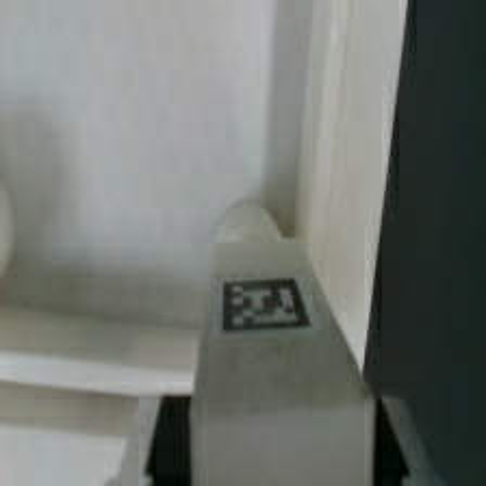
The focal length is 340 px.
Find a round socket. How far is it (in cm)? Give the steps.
Location: (254, 222)
Endpoints: (220, 224), (274, 219)
Span in the image = √((274 - 220)² + (224 - 219)²) = 54 px
Real span ≈ 2.3 cm
Depth = focal length × real span / span in the image = 340 × 2.3 / 54 = 14.5 cm
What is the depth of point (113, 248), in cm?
14.6
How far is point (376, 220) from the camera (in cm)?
12.9
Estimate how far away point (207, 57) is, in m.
0.140
